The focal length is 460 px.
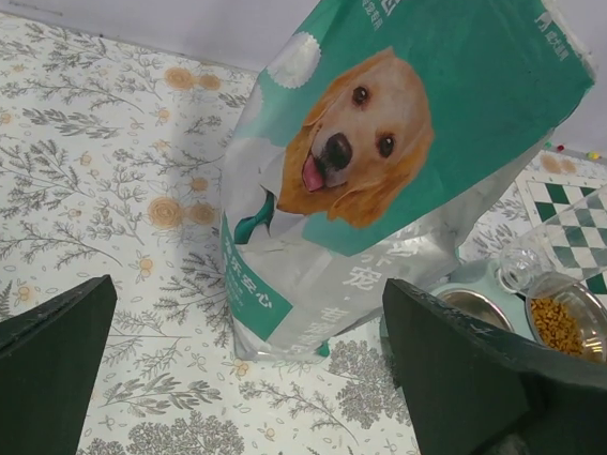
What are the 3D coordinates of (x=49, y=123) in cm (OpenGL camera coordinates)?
(-28.8, 11.8, -49.4)

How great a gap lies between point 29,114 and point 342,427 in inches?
18.91

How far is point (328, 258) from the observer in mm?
315

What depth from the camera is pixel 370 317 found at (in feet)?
1.281

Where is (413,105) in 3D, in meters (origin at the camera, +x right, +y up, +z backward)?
(0.058, 0.065, -0.252)

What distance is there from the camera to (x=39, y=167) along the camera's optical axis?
46.6 cm

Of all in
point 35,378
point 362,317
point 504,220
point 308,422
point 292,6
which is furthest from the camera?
point 504,220

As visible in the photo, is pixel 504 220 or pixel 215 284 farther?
pixel 504 220

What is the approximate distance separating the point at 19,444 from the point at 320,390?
41.7 centimetres

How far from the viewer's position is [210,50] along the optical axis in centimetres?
62.6

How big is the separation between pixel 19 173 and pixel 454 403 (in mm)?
493

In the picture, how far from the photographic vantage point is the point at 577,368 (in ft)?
0.276

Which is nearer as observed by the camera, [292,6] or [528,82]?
[528,82]

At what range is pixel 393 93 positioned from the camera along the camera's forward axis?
265mm

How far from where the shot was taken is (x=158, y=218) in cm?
49.2

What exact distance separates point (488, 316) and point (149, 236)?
0.388 m

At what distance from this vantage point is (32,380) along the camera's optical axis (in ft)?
0.291

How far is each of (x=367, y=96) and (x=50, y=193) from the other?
354 millimetres

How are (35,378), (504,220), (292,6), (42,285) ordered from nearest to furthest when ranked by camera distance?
(35,378), (42,285), (292,6), (504,220)

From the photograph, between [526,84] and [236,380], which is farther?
[236,380]

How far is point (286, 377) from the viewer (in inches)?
18.40

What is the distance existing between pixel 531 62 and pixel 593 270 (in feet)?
1.143

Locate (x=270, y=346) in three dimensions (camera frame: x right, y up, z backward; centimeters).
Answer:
(-3.2, -11.2, -43.3)
